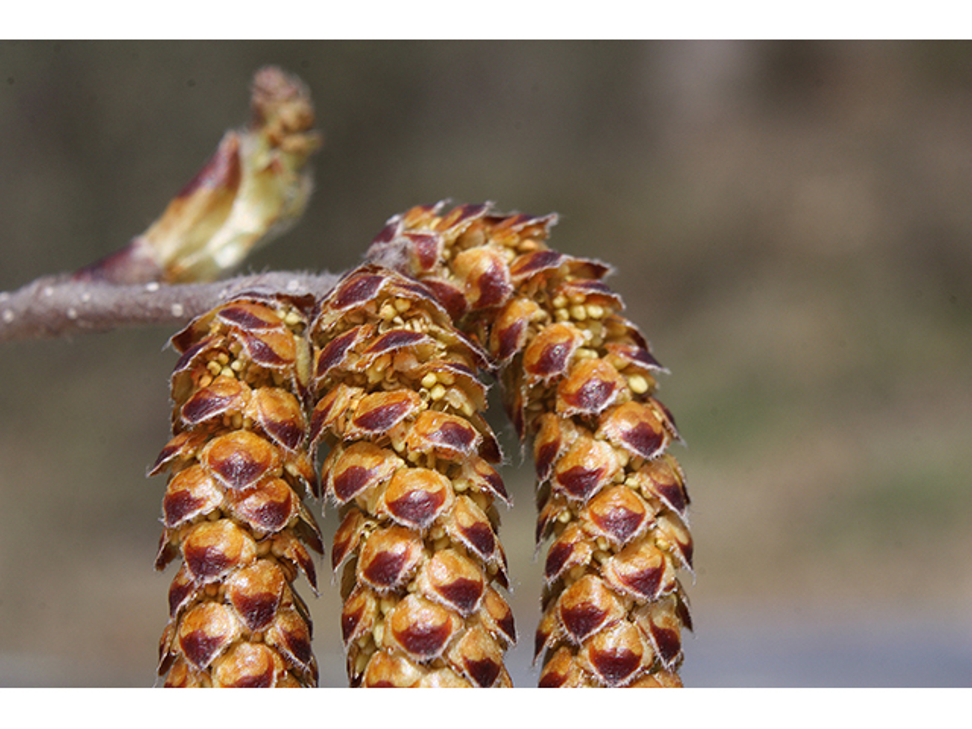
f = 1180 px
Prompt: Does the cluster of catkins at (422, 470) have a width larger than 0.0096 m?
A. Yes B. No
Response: A. Yes

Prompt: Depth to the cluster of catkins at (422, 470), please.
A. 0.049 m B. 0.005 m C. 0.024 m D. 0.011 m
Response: A. 0.049 m

